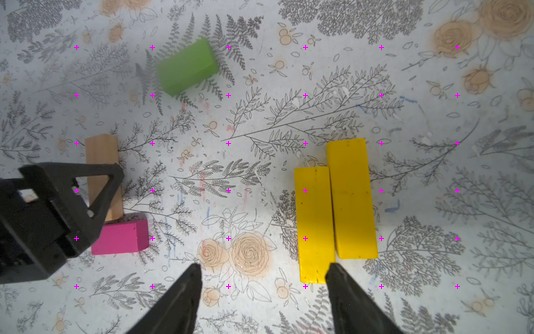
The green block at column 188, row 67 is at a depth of 19.2 cm.
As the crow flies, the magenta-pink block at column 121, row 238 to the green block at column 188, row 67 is 17.9 cm.
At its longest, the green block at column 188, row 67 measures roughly 6.5 cm.
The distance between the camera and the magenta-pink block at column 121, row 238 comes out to 19.4 cm.
